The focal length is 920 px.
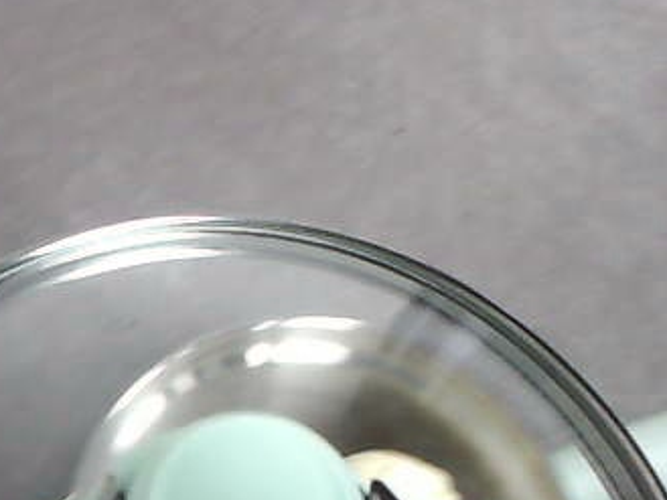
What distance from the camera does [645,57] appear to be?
710mm

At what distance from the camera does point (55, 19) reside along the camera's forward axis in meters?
0.614

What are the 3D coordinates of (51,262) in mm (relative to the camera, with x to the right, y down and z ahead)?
(-51, 2, 164)

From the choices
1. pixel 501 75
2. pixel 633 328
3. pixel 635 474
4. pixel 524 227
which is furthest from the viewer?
pixel 501 75

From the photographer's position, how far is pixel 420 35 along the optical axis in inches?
26.67

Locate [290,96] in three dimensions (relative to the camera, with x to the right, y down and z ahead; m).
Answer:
(-0.028, -0.101, 0.609)

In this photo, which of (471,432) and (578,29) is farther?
(578,29)

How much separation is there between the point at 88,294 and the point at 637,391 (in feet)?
1.335

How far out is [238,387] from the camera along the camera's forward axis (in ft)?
0.569

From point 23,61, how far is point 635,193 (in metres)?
0.400

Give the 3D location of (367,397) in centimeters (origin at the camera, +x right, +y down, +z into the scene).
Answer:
(0.7, 2.8, 17.4)

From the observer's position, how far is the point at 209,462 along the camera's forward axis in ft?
0.355

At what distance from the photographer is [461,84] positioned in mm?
650

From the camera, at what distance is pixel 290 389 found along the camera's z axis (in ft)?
0.573

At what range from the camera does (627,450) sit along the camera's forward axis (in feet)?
0.544

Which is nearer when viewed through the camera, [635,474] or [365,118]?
[635,474]

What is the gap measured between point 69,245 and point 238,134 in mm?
417

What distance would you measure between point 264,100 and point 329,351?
44.4 centimetres

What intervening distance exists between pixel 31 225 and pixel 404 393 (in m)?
0.375

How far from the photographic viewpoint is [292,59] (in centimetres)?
63.3

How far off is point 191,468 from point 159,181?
44.5 cm

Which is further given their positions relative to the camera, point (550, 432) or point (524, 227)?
point (524, 227)

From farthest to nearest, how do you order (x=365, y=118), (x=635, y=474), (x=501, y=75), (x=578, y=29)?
(x=578, y=29)
(x=501, y=75)
(x=365, y=118)
(x=635, y=474)
